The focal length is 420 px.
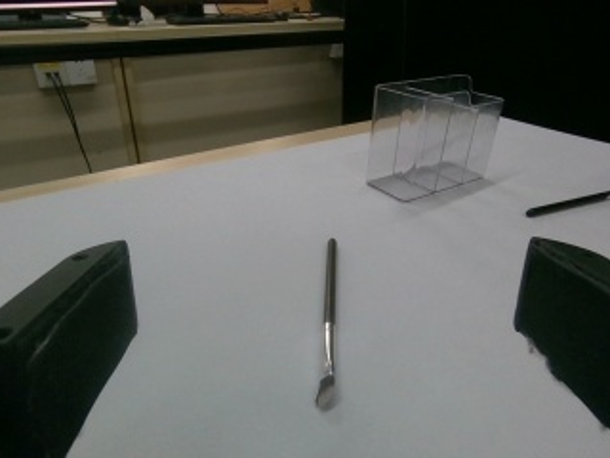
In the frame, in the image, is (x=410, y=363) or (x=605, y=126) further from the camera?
(x=605, y=126)

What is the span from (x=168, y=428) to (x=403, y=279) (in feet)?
0.59

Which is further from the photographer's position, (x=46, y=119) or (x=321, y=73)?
(x=321, y=73)

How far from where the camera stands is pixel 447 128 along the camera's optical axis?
390 millimetres

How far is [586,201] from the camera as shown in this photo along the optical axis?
1.346 ft

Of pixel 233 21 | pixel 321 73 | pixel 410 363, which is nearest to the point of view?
pixel 410 363

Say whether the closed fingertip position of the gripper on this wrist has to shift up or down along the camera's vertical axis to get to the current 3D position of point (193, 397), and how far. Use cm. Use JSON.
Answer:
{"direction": "down", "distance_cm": 7.7}

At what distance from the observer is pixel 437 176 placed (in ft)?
1.36

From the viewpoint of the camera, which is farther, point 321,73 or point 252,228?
point 321,73

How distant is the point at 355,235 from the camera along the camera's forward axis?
34.7 centimetres

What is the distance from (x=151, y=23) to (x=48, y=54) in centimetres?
38.2

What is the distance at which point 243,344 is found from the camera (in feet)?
0.77

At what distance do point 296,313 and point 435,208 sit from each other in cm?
19.9

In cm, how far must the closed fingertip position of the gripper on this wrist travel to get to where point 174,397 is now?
13.6

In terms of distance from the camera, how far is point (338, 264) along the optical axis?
311 mm

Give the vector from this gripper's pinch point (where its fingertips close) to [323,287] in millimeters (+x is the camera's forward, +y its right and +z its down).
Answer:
(172, 8, 32)

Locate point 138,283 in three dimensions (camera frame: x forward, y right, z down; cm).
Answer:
(28.0, -11.6, 3.8)

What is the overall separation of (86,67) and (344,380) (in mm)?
1369

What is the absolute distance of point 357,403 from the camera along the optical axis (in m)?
0.20

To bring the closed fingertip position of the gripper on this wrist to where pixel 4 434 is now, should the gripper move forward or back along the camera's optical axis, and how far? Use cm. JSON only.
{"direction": "back", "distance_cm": 5.7}

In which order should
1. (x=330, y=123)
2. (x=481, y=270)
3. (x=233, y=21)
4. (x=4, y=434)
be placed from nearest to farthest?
(x=4, y=434) → (x=481, y=270) → (x=233, y=21) → (x=330, y=123)

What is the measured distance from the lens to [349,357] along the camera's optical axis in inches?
9.10

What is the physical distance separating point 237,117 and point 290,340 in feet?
4.90

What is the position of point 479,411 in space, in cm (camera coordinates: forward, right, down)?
(20.4, 8.5, 8.9)

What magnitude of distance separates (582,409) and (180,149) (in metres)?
1.51

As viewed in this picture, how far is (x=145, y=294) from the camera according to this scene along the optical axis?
0.27 meters

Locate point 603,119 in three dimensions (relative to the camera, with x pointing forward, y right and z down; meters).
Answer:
(0.901, 0.630, -0.232)
